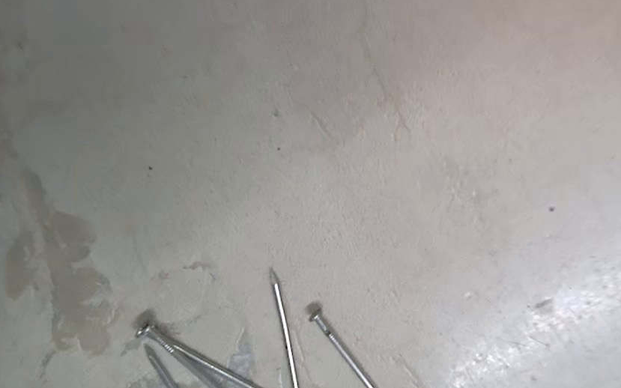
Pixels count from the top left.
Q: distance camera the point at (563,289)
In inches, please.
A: About 7.1 inches.
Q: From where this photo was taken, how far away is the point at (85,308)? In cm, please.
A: About 23.6 centimetres.
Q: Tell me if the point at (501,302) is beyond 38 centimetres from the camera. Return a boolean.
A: False
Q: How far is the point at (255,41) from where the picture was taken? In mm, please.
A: About 199 millimetres.
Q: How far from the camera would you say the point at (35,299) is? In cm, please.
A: About 24.1 centimetres.
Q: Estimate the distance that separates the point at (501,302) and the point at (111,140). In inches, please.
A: About 6.3 inches.
